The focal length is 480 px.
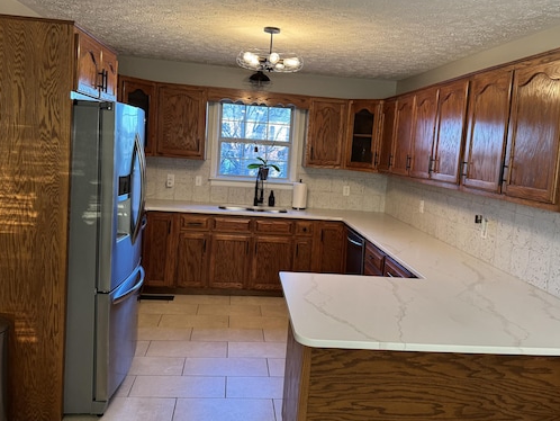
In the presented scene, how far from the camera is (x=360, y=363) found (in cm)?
190

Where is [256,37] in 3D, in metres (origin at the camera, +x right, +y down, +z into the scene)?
(-0.16, -1.23, 3.35)

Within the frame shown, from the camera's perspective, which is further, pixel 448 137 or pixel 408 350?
pixel 448 137

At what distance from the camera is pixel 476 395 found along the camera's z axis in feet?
6.38

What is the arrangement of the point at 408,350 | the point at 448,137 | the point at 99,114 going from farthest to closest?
1. the point at 448,137
2. the point at 99,114
3. the point at 408,350

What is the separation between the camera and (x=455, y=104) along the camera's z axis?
2984 millimetres

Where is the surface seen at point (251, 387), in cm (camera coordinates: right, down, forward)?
(-18, 109, 303)

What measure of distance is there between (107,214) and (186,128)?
91.3 inches

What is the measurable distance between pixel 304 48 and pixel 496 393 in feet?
8.81

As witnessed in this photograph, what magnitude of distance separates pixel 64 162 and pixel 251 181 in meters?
2.91

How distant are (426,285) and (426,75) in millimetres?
2464

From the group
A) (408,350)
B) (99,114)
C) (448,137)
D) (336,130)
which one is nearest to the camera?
(408,350)

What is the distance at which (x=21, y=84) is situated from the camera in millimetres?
2349

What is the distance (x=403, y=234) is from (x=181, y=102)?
2439 millimetres

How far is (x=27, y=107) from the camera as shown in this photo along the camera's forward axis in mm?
2364

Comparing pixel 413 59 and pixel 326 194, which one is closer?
pixel 413 59

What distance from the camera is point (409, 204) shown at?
178 inches

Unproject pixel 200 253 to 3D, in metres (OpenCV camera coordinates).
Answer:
(-0.75, 0.41, 4.62)

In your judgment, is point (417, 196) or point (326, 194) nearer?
point (417, 196)

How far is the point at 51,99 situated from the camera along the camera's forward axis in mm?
2370

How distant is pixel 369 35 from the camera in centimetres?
307

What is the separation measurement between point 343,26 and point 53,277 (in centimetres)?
216

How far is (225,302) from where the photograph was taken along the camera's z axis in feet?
15.1
